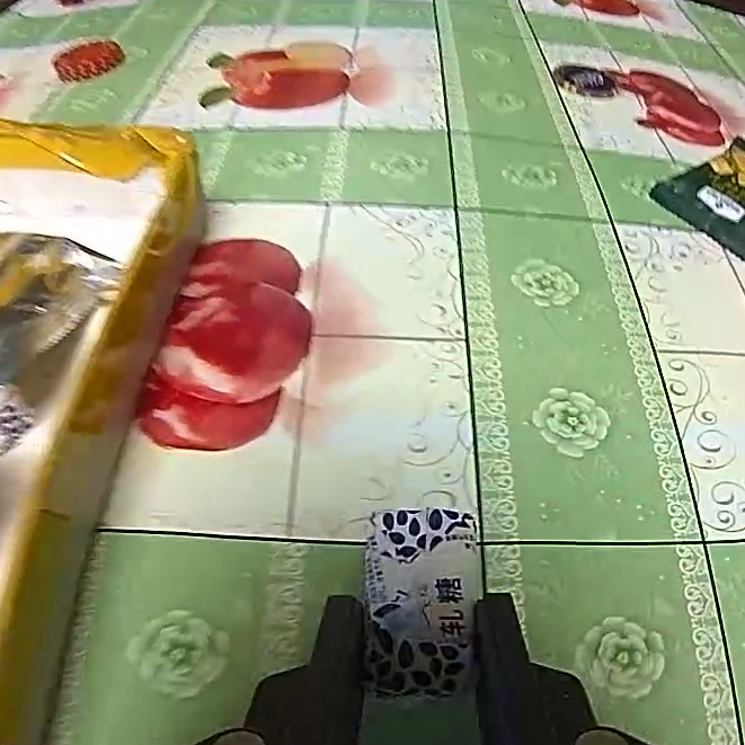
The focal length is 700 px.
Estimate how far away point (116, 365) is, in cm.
15.4
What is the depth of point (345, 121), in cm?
28.1
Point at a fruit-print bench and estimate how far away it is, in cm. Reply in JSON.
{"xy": [564, 328], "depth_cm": 21.2}
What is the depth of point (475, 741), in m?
0.137
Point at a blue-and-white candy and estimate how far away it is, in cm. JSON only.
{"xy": [423, 599], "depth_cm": 12.2}
